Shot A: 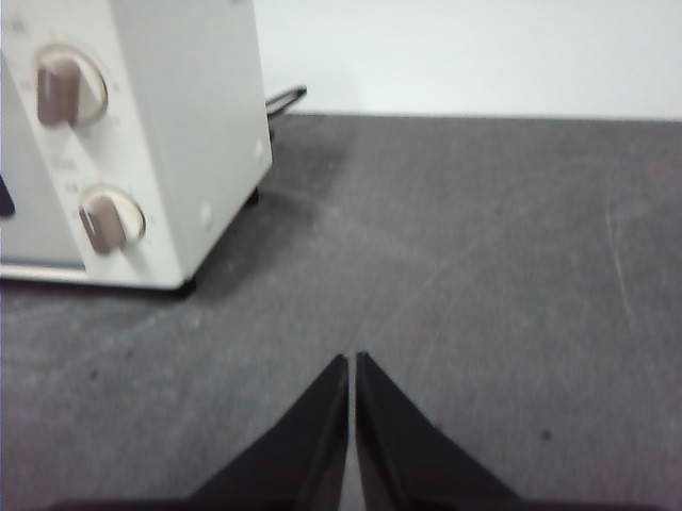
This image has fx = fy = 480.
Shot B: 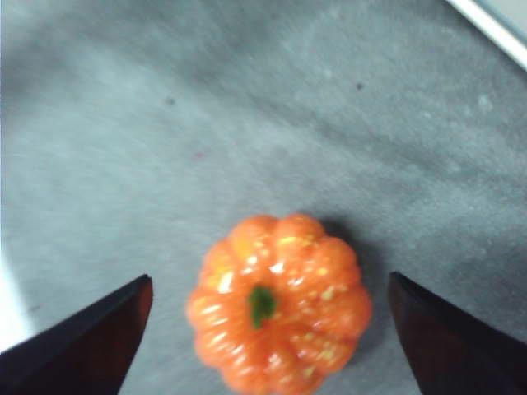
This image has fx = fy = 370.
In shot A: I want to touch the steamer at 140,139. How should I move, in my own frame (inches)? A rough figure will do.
left by 4, up by 1 and forward by 6

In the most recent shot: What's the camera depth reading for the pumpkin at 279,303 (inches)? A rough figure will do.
6

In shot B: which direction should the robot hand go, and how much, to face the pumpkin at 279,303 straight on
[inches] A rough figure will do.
right by 0 and down by 1

